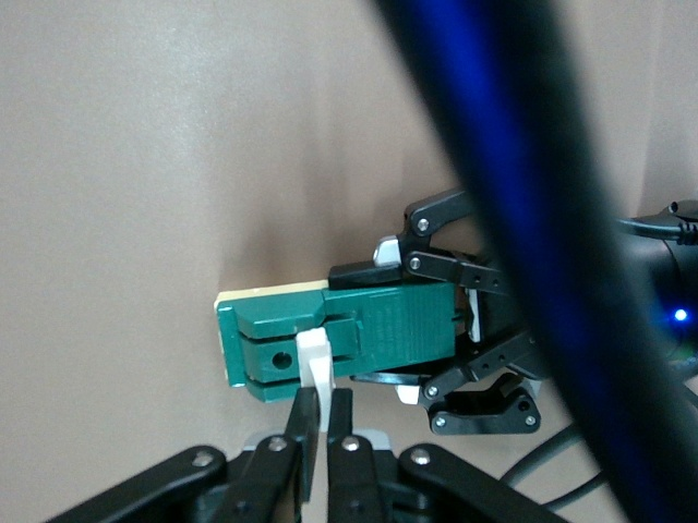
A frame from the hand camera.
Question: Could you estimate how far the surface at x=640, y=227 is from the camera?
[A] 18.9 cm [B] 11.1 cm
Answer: [A]

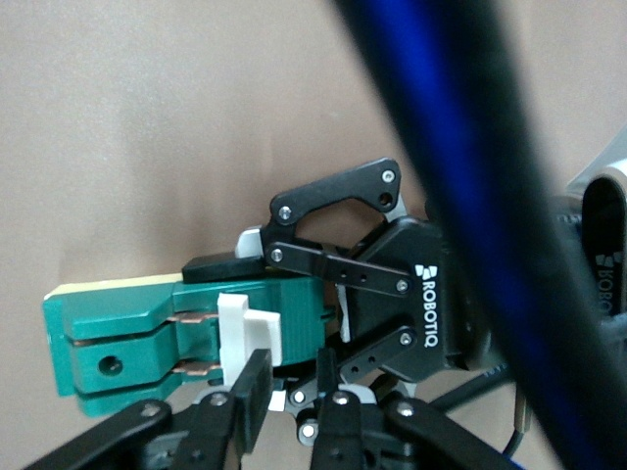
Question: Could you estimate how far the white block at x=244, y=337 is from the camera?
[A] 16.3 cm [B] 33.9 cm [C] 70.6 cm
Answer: [A]

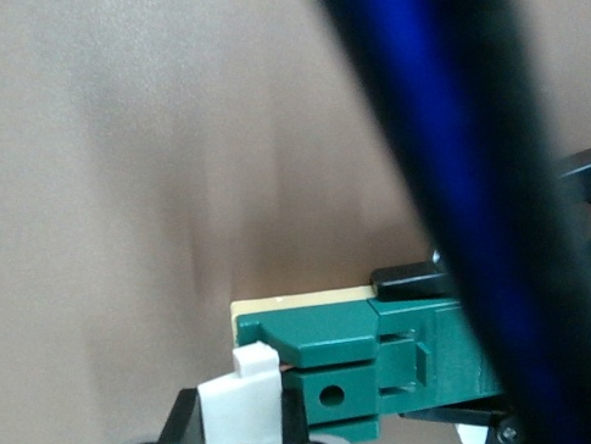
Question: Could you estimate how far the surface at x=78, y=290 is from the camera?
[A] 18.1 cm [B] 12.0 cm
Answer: [A]

